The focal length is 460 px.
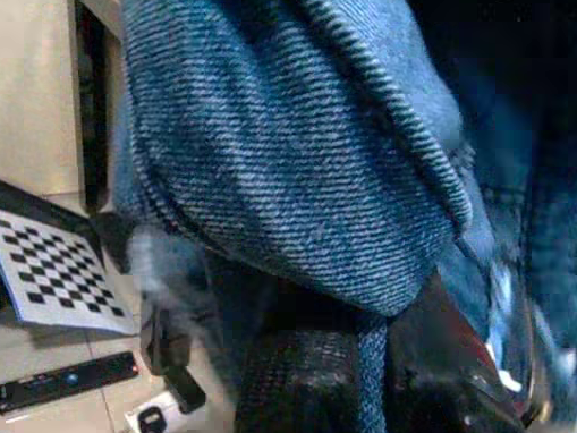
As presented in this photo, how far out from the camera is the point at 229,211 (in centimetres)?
5.9

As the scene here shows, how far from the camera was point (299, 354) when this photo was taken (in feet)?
0.198

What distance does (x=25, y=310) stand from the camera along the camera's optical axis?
863 mm

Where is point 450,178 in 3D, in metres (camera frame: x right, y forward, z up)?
(0.021, 0.058, 0.005)

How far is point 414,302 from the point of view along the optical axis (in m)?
0.065

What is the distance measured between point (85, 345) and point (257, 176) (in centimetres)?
109.5

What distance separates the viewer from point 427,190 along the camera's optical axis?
59 millimetres

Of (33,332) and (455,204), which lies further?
(33,332)

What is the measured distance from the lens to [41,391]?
2.967ft

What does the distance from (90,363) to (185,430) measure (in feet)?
0.844

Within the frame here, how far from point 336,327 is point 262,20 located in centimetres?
4.1

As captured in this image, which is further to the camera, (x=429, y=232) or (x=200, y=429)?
(x=200, y=429)

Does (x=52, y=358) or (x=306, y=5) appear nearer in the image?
(x=306, y=5)

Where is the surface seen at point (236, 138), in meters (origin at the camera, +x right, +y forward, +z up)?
(-0.006, 0.057, 0.010)

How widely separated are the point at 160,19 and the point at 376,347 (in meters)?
0.051

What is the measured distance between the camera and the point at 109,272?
122.8 cm

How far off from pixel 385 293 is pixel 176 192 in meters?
0.030

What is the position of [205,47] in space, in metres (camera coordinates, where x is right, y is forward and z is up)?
(-0.010, 0.057, 0.020)

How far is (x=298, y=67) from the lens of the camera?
0.184 ft

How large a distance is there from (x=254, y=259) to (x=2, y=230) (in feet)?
3.716

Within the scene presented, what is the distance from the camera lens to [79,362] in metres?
0.990
